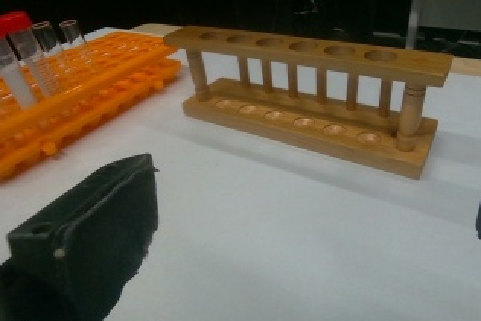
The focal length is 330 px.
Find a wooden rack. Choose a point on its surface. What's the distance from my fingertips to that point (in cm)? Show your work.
Where the fingertips would meet: at (308, 167), depth ≈ 11.2 cm
Wooden rack: at (376, 137), depth ≈ 27.4 cm
Forward = object depth - fingertip depth = 27.4 - 11.2 = 16.2 cm
Right of the fingertips ≈ 6.9 cm
Down from the fingertips ≈ -1.5 cm
Straight-line distance = √(forward² + right² + down²) = √(16.2² + 6.9² + (-1.5)²) = 17.7 cm
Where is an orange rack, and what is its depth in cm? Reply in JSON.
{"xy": [22, 137], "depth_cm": 29.4}
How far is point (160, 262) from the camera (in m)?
0.210
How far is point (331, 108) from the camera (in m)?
0.313
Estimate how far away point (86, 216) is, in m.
0.061
